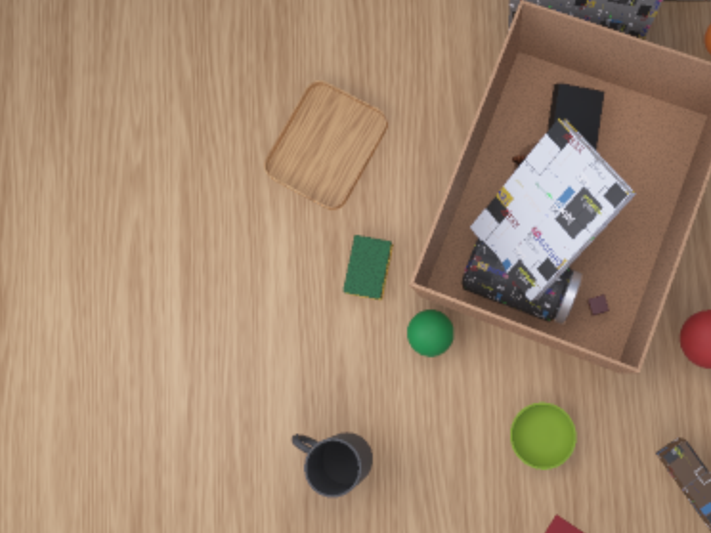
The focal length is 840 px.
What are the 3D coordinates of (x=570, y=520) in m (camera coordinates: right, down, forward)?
(0.296, 0.350, 1.140)

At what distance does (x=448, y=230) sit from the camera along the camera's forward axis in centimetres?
120.7

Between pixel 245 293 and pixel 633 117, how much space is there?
626 mm

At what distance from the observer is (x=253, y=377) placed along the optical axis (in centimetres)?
123.5

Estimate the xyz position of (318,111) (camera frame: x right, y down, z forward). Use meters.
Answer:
(-0.056, -0.235, 1.268)

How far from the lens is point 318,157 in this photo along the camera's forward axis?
49.55 inches

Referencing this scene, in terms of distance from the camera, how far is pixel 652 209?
1.17 metres

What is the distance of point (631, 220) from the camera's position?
46.23 inches

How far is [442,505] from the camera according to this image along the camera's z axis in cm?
117.0

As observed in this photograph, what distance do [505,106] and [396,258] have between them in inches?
10.99

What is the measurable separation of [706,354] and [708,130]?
30.8 cm

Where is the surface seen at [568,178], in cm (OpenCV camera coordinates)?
(26.8, -11.1, 103.3)

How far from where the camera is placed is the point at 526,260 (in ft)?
3.57

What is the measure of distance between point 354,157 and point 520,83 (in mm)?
272

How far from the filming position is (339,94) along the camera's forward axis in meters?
1.27

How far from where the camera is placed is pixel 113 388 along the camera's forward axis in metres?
1.26
